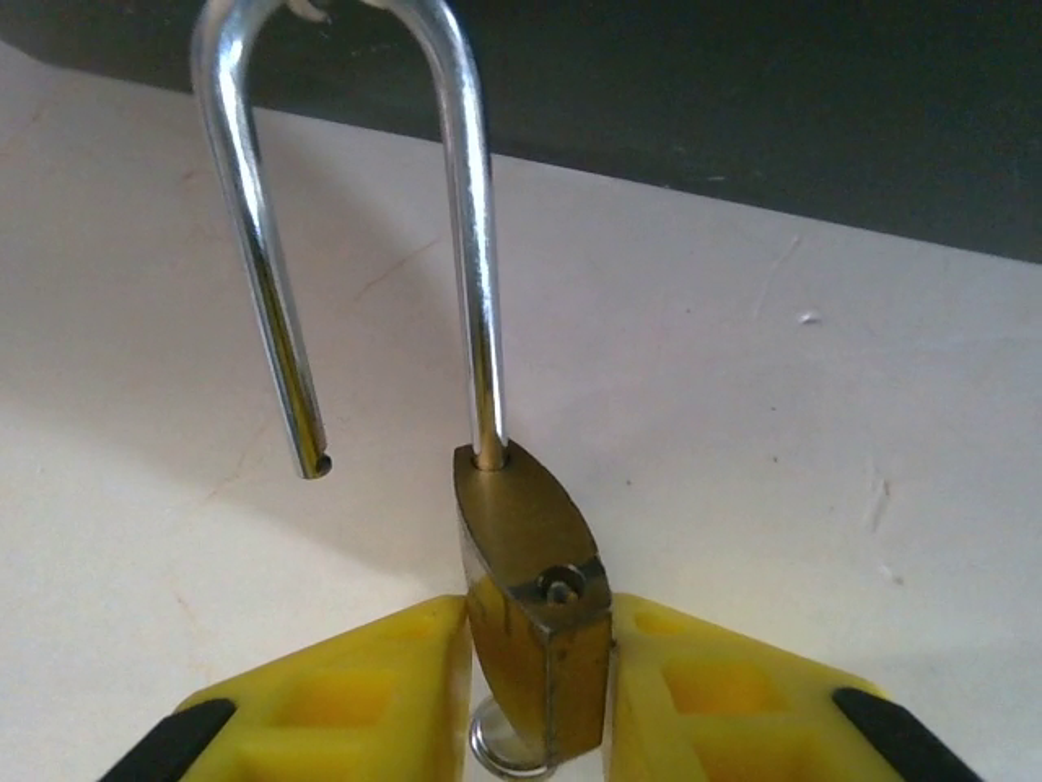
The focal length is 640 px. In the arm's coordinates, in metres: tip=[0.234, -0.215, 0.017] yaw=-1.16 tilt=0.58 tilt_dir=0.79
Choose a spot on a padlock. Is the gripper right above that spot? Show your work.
Padlock: at (536, 561)
Spot straight below the gripper: (532, 628)
Error right in the picture ≈ 0.006 m
Error up in the picture ≈ 0.014 m
Picture right, in the arm's axes = (cos(yaw), sin(yaw)) = (cos(-1.16), sin(-1.16)) = (0.399, -0.917)
Picture up, in the arm's axes = (-sin(yaw), cos(yaw)) = (0.917, 0.399)
Move = error right × picture right + error up × picture up = 0.006 × (0.399, -0.917) + 0.014 × (0.917, 0.399) = (0.015, 0.000) m
New position = tip + move = (0.234, -0.215) + (0.015, 0.000) = (0.249, -0.215) m
Distance to move = √(0.015² + 0.000²) = 0.015 m
Lined up (within 0.02 m)? 0.015 < 0.02, so yes
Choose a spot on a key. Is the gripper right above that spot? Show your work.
Key: at (502, 750)
Spot straight below the gripper: (532, 628)
Error right in the picture ≈ -0.004 m
Error up in the picture ≈ -0.018 m
Picture right, in the arm's axes = (cos(yaw), sin(yaw)) = (cos(-1.16), sin(-1.16)) = (0.399, -0.917)
Picture up, in the arm's axes = (-sin(yaw), cos(yaw)) = (0.917, 0.399)
Move = error right × picture right + error up × picture up = -0.004 × (0.399, -0.917) + (-0.018) × (0.917, 0.399) = (-0.018, -0.004) m
New position = tip + move = (0.234, -0.215) + (-0.018, -0.004) = (0.216, -0.219) m
Distance to move = √((-0.018)² + (-0.004)²) = 0.018 m
Lined up (within 0.02 m)? 0.018 < 0.02, so yes
